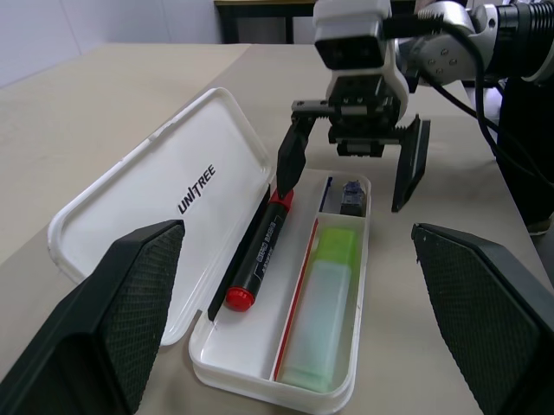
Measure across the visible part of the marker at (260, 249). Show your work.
Actual size ≈ 1.6 cm
Edges: (250, 244), (271, 254)
Apparent size = √((271 − 250)² + (254 − 244)²) = 23 px
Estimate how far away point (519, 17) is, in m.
0.251
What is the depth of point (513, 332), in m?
0.061
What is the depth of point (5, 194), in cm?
32.3
